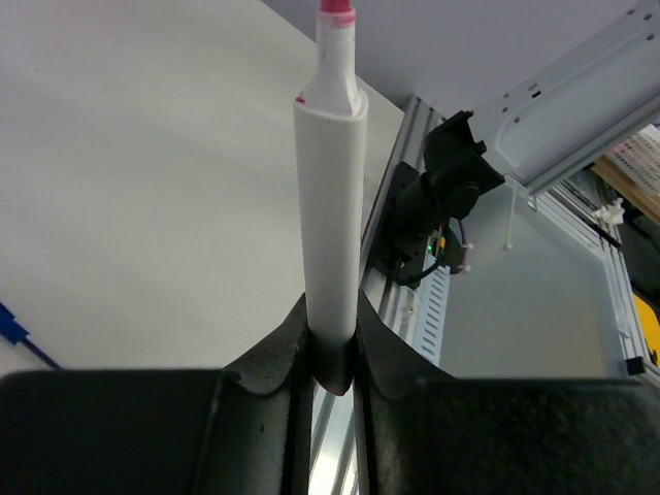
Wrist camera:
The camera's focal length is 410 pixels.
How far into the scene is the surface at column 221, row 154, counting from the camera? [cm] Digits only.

42.7

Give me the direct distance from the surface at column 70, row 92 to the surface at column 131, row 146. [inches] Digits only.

2.9

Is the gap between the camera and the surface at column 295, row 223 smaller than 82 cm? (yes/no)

yes

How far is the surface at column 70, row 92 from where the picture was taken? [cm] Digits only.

36.8

